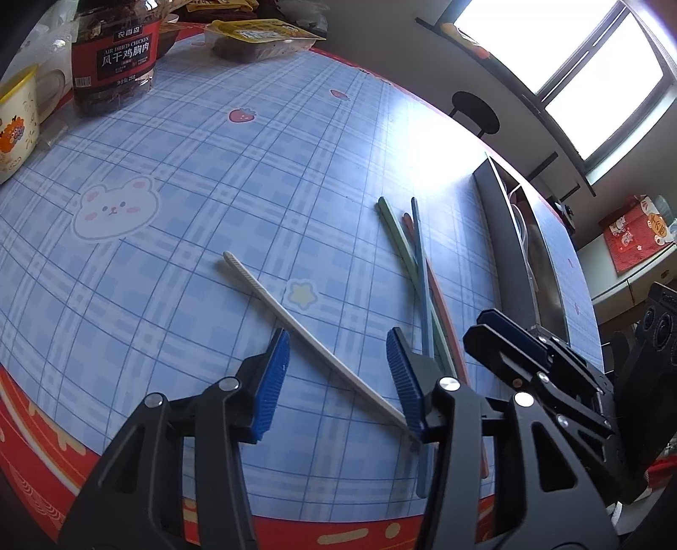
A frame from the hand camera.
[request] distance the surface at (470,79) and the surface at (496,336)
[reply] 130.0 centimetres
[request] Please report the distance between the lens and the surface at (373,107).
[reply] 31.1 centimetres
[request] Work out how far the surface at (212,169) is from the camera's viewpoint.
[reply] 15.9 centimetres
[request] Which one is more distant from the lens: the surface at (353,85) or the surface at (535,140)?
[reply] the surface at (535,140)
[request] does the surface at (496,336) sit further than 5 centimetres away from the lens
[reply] yes
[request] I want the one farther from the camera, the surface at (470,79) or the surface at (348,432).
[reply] the surface at (470,79)
